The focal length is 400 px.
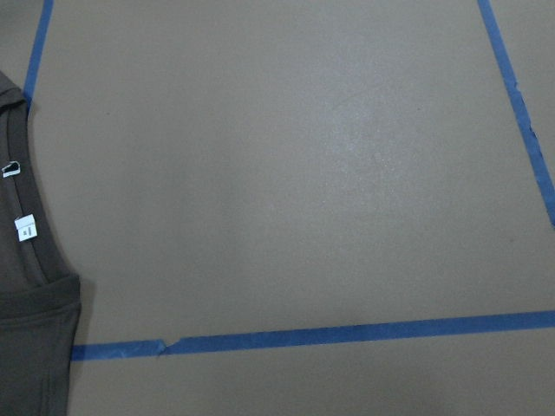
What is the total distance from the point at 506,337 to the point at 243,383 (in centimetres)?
16.6

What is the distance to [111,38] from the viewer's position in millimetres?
366

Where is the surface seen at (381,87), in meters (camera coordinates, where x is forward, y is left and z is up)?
(0.326, -0.083, 0.097)

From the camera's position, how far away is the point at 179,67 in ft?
1.143

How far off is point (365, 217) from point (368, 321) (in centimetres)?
7.1

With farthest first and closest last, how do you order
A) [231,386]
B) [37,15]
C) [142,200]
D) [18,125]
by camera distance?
1. [37,15]
2. [18,125]
3. [142,200]
4. [231,386]

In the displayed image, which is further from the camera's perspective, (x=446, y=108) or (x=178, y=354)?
(x=446, y=108)

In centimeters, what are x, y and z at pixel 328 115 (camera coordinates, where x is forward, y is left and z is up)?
(31.9, -4.0, 7.3)

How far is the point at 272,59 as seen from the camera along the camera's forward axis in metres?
0.344

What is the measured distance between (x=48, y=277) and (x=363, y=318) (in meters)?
0.219

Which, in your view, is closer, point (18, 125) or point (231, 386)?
point (231, 386)

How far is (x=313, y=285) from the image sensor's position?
26.9 cm

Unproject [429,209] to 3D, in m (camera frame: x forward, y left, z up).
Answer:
(0.284, -0.107, -0.002)

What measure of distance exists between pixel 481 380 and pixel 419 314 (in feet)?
0.167

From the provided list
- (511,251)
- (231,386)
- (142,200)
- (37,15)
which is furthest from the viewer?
(37,15)

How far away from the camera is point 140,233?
0.292 meters

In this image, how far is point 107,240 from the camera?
291mm

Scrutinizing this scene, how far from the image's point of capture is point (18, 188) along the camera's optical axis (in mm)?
312

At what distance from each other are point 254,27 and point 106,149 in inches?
6.63

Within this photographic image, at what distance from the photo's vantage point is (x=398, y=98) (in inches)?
12.64

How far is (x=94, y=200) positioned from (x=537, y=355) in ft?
1.046

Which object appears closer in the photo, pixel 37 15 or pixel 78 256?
pixel 78 256

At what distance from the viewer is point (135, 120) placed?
13.01 inches
